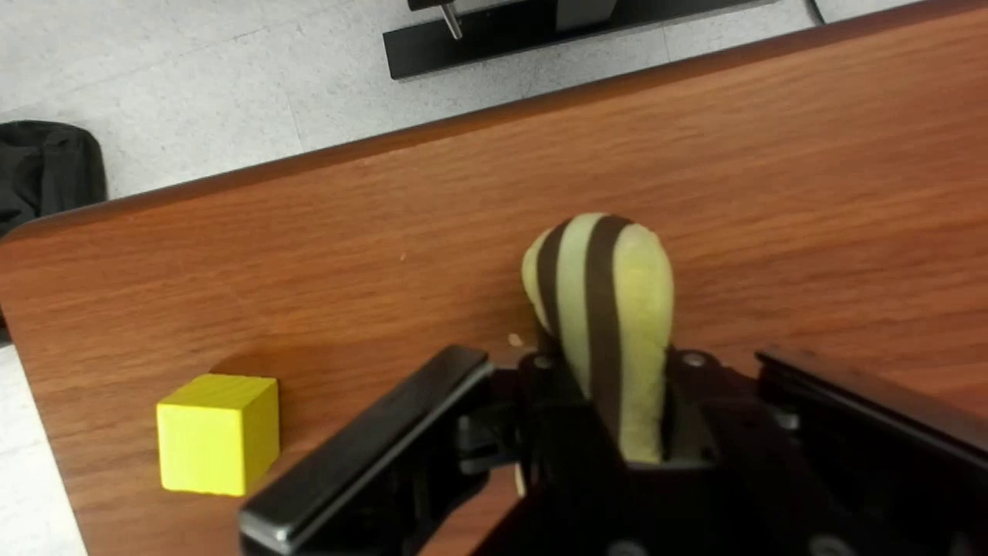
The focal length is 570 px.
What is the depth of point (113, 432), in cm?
22.6
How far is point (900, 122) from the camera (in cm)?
17.6
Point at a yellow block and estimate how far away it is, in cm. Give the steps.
Position in the image: (218, 415)
Edges: (218, 374), (218, 493)
Size in pixels = 493 − 374 = 119 px
Actual size ≈ 4.2 cm
Distance = focal length × actual size ÷ size in pixels = 570 × 4.2 ÷ 119 = 20.1 cm
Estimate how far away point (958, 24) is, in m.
0.170
